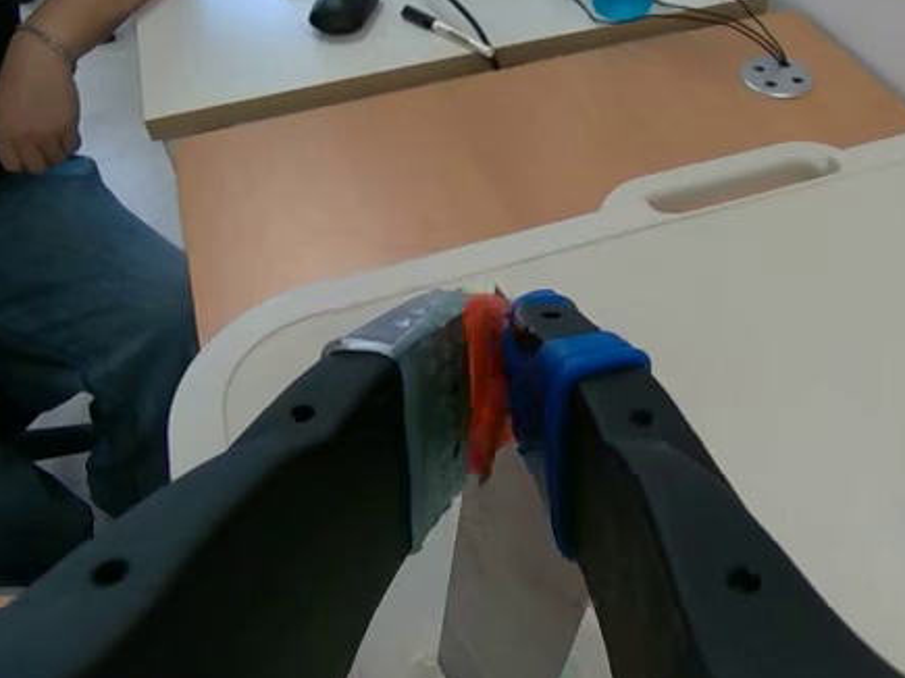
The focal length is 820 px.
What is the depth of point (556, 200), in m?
0.719
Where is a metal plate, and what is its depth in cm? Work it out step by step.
Position in the image: (777, 80)
Edges: (744, 70), (813, 85)
Span in the image = √((813 − 744)² + (85 − 70)²) = 71 px
Real span ≈ 7.2 cm
Distance = focal length × real span ÷ span in the image = 820 × 7.2 ÷ 71 = 83.2 cm
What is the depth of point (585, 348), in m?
0.104
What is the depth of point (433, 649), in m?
0.247
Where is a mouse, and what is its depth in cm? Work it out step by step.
Position in the image: (342, 11)
Edges: (313, 8), (373, 8)
Span in the image = 373 − 313 = 60 px
Real span ≈ 6.4 cm
Distance = focal length × real span ÷ span in the image = 820 × 6.4 ÷ 60 = 87.5 cm
